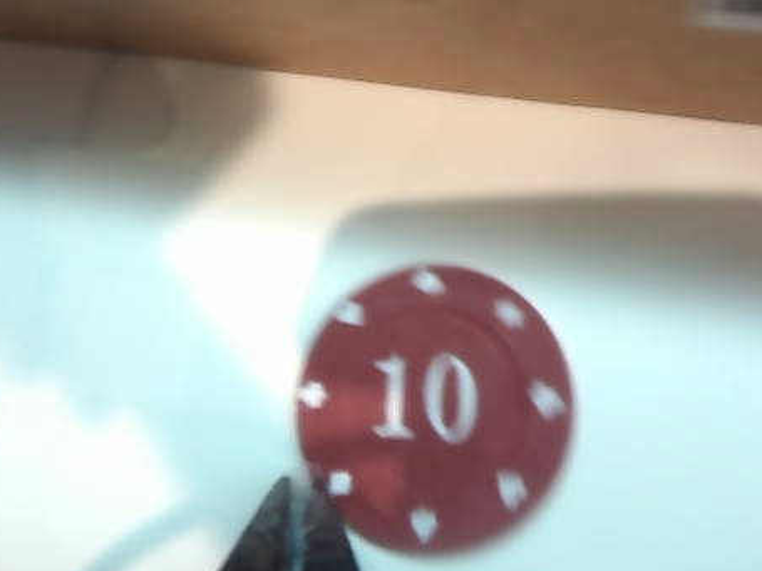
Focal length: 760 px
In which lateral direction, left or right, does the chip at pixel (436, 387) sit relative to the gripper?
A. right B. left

A. right

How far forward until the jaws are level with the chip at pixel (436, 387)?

0.014 m

